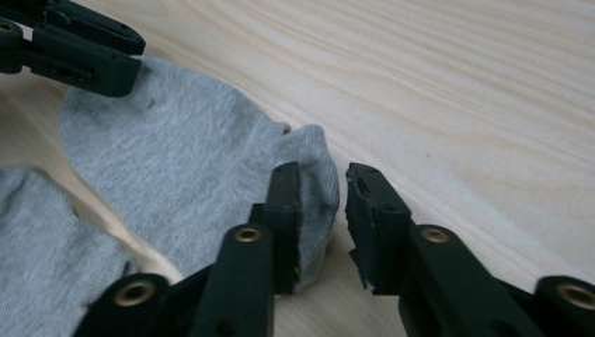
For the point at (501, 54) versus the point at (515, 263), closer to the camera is the point at (515, 263).
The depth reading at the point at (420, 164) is 13.3 centimeters.
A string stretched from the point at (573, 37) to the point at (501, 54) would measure 3.5 centimeters.
